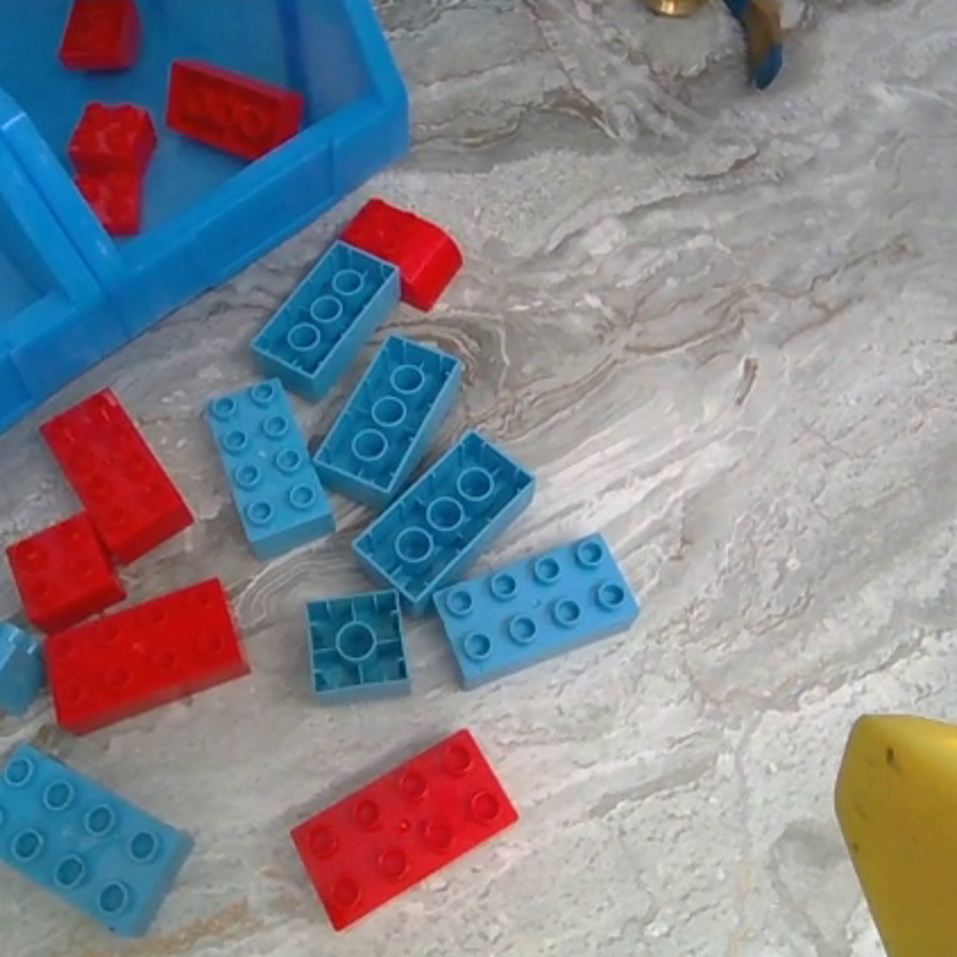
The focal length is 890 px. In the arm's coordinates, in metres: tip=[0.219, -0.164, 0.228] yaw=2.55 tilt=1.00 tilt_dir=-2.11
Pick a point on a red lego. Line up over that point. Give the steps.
Red lego: pixel (400, 826)
Spot straight below the gripper: (447, 902)
Error right in the image ≈ -0.013 m
Error up in the image ≈ 0.020 m
Image right, in the arm's axes = (cos(yaw), sin(yaw)) = (cos(2.55), sin(2.55)) = (-0.830, 0.558)
Image up, in the arm's axes = (-sin(yaw), cos(yaw)) = (-0.558, -0.830)
Move = error right · image right + error up · image up = -0.013 · (-0.830, 0.558) + 0.020 · (-0.558, -0.830) = (0.000, -0.024) m
Target = tip + move = (0.219, -0.164) + (0.000, -0.024) = (0.219, -0.188) m
Length of the move = √(0.000² + (-0.024)²) = 0.024 m
Lined up before moving (within 0.02 m)? 0.024 ≥ 0.02, so no
